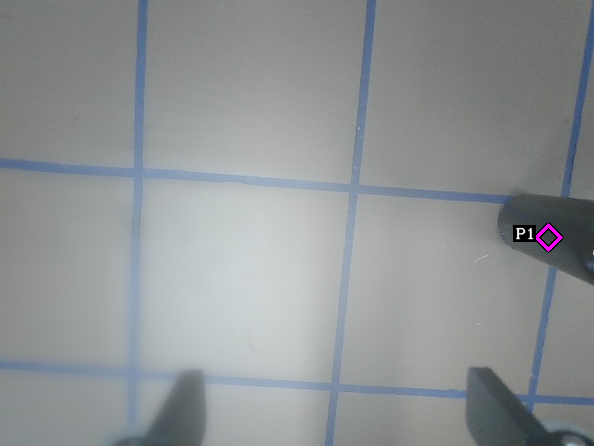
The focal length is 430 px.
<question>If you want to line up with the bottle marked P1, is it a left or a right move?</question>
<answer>Right, I think.</answer>
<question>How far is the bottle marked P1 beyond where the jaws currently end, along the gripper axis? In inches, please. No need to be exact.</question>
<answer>The bottle marked P1: 9 in.</answer>
